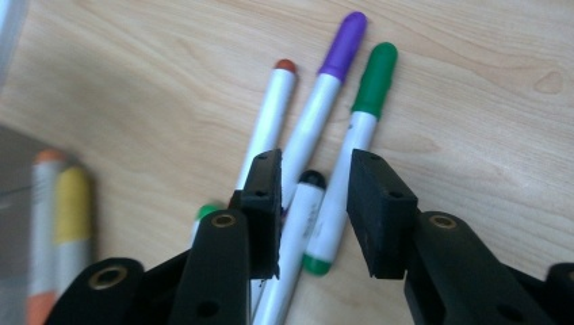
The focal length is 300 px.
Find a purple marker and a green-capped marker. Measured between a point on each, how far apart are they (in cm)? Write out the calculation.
Purple marker: at (299, 148), depth ≈ 16.4 cm
Green-capped marker: at (321, 247), depth ≈ 14.9 cm
Gap in the image plane ≈ 5.2 cm
Depth gap = 16.4 - 14.9 = 1.5 cm
Straight-line distance = sqrt(gap in the image plane^2 + depth gap^2) = sqrt(5.2^2 + 1.5^2) = 5.4 cm
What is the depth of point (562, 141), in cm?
15.1
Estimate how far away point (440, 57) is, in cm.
17.4
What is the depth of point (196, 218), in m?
0.165
